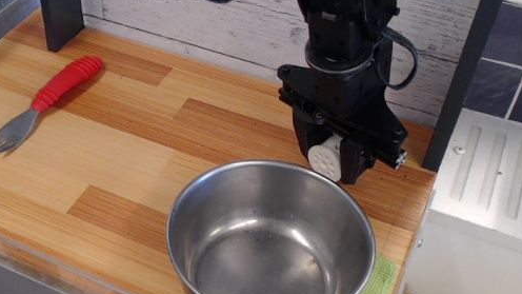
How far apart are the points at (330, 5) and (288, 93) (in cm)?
10.5
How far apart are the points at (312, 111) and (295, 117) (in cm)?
1.3
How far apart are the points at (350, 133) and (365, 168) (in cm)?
4.2
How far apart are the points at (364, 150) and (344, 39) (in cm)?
8.4
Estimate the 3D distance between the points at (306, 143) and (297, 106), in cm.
3.2
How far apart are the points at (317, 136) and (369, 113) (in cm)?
6.0
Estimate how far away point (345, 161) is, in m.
0.43
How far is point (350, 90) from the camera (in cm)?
39.0
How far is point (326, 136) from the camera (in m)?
0.47
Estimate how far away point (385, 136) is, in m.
0.39
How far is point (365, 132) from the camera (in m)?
0.41
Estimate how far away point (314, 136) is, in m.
0.46
